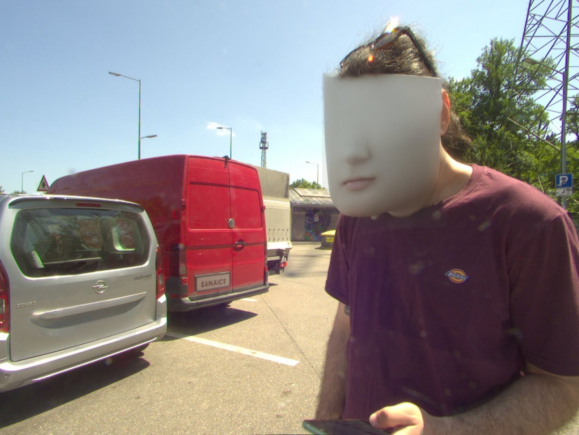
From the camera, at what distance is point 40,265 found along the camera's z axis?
111 inches

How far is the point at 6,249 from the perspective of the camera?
2.57 metres

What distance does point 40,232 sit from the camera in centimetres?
301

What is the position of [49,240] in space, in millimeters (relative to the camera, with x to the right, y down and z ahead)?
(-2480, 205, 3087)

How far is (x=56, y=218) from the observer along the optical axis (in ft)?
9.80

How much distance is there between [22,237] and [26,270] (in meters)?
0.25

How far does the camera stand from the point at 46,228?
3.04 meters

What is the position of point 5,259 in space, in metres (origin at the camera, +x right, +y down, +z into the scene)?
(-2.42, 0.31, 2.56)

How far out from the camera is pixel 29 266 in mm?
2684

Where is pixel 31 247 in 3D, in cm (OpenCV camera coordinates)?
(-242, 25, 281)

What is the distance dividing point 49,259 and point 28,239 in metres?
0.24

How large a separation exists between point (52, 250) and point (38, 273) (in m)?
0.22

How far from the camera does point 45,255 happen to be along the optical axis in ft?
9.71

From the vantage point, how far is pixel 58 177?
6855 millimetres

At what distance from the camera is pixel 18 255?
2565 mm
